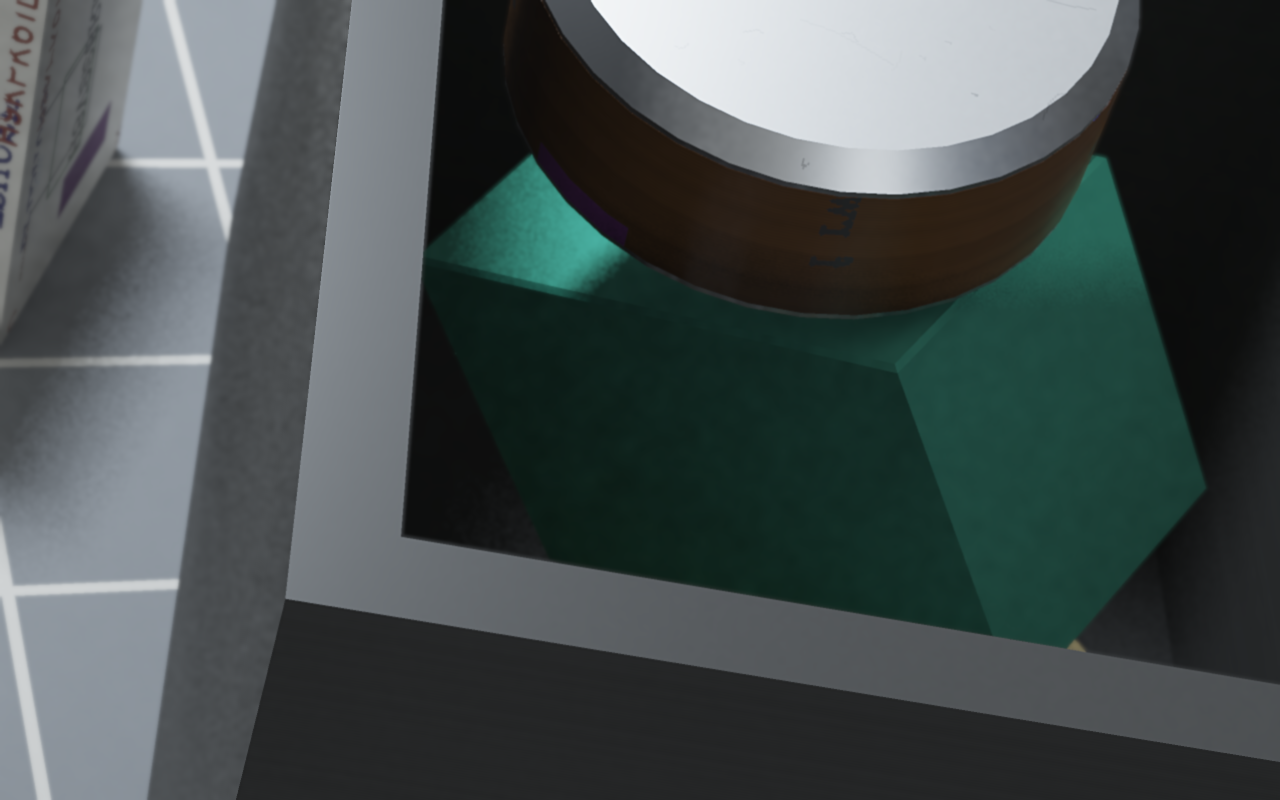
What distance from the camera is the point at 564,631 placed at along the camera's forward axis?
29.5cm

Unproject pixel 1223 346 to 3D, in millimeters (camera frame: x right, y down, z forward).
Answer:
(113, -10, 628)

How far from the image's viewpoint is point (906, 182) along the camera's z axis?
0.418m

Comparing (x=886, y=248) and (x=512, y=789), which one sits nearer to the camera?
(x=512, y=789)

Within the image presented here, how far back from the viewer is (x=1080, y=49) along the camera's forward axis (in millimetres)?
433

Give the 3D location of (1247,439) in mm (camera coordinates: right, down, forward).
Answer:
(113, 7, 606)

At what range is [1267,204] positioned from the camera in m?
0.618

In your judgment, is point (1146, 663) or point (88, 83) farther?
point (88, 83)

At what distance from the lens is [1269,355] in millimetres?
602

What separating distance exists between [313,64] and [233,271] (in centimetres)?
17.0

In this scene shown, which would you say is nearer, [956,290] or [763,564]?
[956,290]

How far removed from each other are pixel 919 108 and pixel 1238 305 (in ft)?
0.713

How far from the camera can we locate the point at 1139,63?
61.3 centimetres

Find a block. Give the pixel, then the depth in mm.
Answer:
(828, 424), 463 mm

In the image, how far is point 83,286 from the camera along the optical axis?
631 millimetres

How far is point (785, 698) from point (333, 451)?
0.048 meters

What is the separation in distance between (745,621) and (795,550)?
0.190 meters

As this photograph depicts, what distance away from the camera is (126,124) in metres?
0.668
